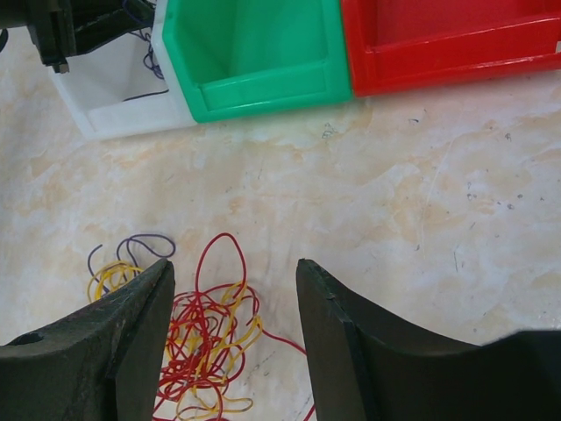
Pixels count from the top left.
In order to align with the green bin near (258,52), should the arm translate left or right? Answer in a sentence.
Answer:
The lateral correction needed for the green bin near (258,52) is to the right.
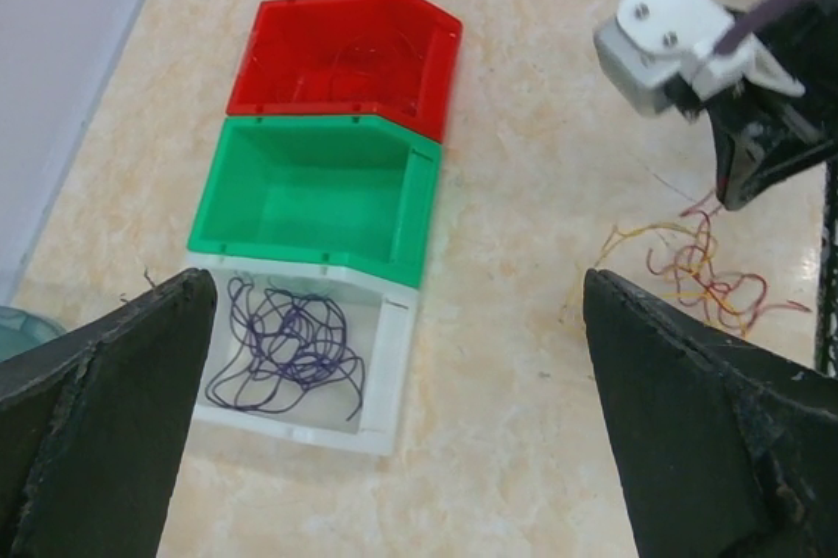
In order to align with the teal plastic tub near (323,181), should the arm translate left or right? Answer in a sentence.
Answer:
The lateral correction needed for the teal plastic tub near (323,181) is to the left.
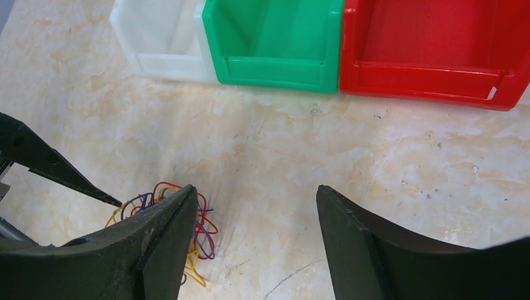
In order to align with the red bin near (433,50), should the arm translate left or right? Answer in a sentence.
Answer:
The lateral correction needed for the red bin near (433,50) is to the right.
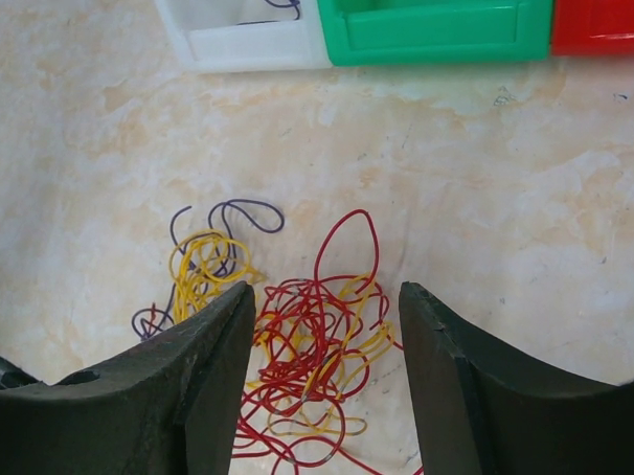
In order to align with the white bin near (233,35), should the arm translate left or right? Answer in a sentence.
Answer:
The lateral correction needed for the white bin near (233,35) is to the left.
